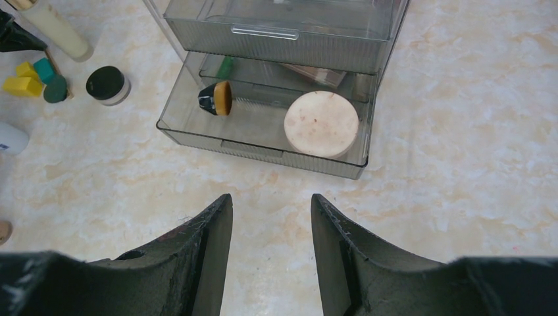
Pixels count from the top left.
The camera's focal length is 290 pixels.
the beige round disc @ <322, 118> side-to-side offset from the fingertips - 5.7 centimeters right
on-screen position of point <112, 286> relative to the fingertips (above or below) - below
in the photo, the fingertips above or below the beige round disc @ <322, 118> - below
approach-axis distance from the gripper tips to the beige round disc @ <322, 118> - 17.8 centimeters
